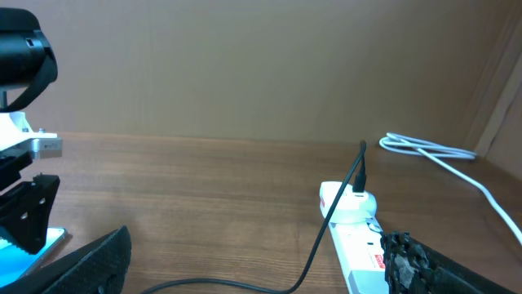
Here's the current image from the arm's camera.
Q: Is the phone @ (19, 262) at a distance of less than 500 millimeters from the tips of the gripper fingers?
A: yep
